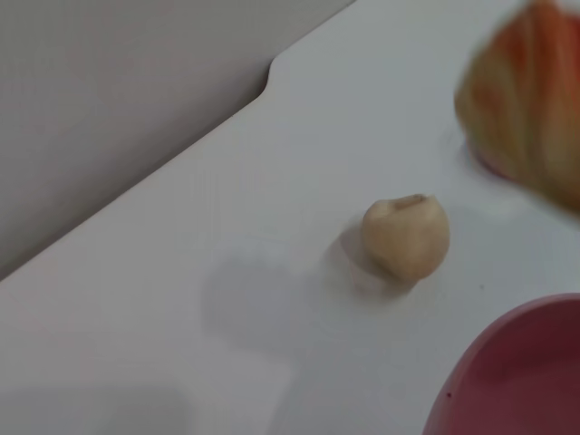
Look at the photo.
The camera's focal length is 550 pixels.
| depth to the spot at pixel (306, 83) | 19.1 in |
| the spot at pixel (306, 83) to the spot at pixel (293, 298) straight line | 8.5 in |
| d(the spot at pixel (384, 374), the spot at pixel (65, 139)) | 9.5 in |
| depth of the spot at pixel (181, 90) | 16.3 in |
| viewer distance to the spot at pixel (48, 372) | 12.1 in |
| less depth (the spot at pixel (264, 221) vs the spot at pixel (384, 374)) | the spot at pixel (384, 374) |
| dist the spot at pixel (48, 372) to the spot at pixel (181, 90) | 8.6 in |
